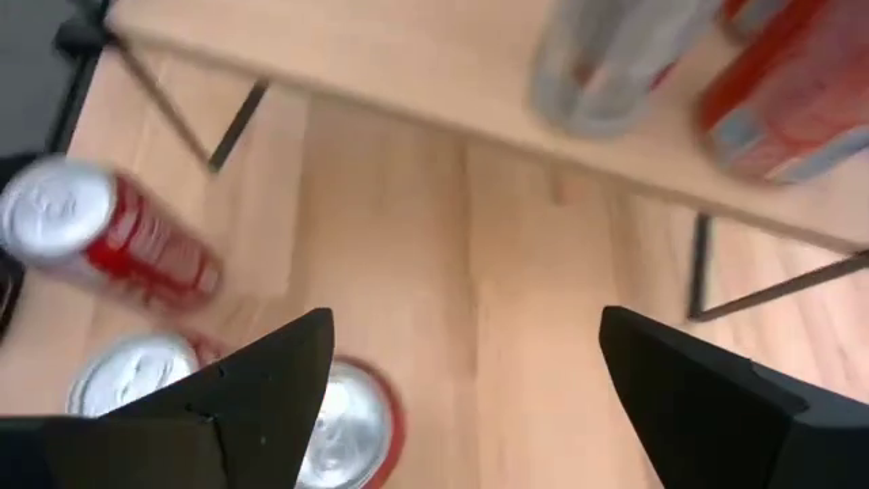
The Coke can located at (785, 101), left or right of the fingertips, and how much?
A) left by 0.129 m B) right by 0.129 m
B
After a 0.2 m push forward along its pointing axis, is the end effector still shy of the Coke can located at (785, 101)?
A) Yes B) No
B
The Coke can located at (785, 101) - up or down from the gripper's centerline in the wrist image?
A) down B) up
B
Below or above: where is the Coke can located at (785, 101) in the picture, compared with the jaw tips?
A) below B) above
B
